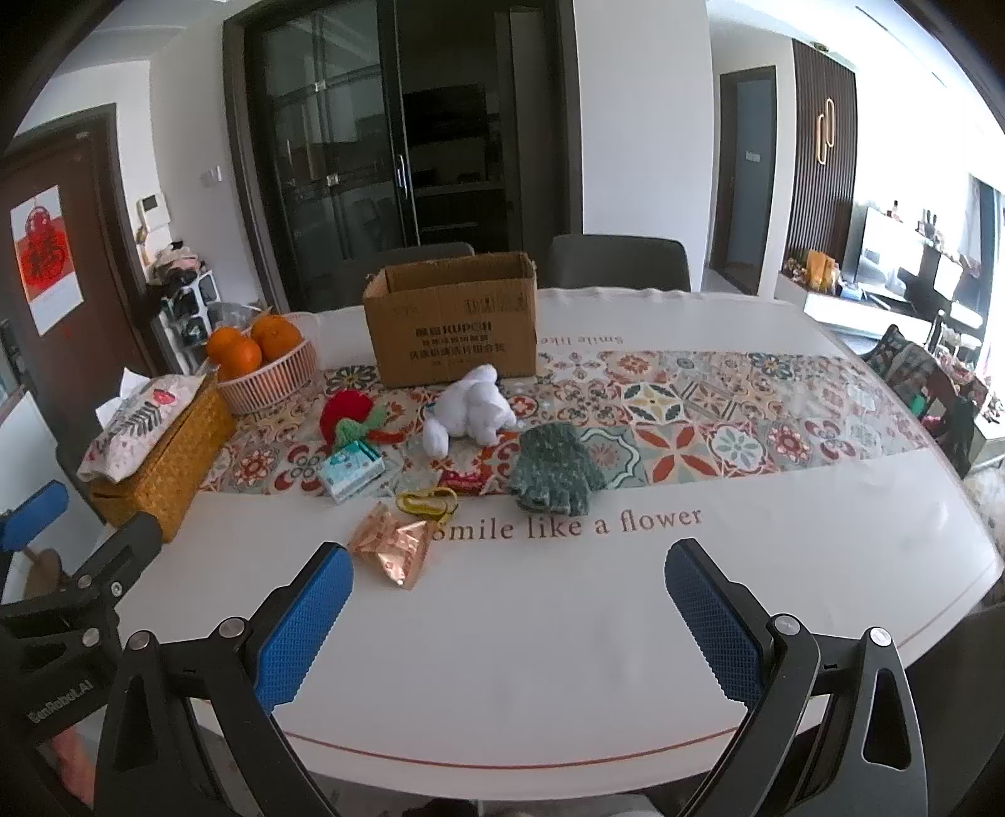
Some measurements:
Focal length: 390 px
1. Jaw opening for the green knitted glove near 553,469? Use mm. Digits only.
91
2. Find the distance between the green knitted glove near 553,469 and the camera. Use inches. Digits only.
15.3
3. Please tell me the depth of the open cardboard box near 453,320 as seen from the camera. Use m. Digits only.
0.496
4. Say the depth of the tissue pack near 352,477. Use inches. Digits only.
15.8
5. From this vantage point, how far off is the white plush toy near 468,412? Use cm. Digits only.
44.5
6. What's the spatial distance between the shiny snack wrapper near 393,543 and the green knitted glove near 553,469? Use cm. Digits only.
17.2
